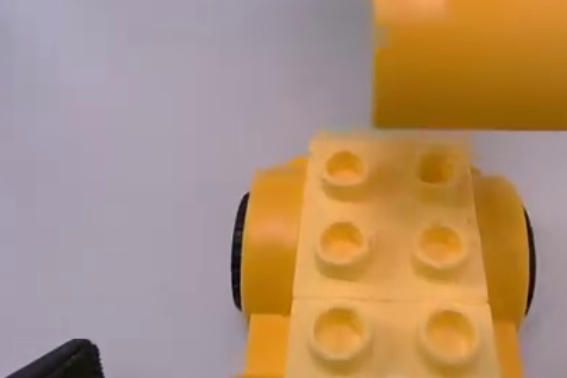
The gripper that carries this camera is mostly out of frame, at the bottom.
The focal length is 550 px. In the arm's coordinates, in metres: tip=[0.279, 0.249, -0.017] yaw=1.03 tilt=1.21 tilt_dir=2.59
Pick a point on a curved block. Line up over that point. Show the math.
Curved block: at (493, 34)
Going straight down, the gripper lands at: (357, 367)
Gap right in the picture ≈ 0.015 m
Gap up in the picture ≈ 0.020 m
Picture right, in the arm's axes = (cos(yaw), sin(yaw)) = (cos(1.03), sin(1.03)) = (0.515, 0.857)
Picture up, in the arm's axes = (-sin(yaw), cos(yaw)) = (-0.857, 0.515)
Move = gap right × picture right + gap up × picture up = 0.015 × (0.515, 0.857) + 0.020 × (-0.857, 0.515) = (-0.009, 0.023) m
New position = tip + move = (0.279, 0.249) + (-0.009, 0.023) = (0.270, 0.272) m
Distance to move = √((-0.009)² + 0.023²) = 0.025 m
Lined up to begin with (within 0.02 m)? 0.025 ≥ 0.02, so no
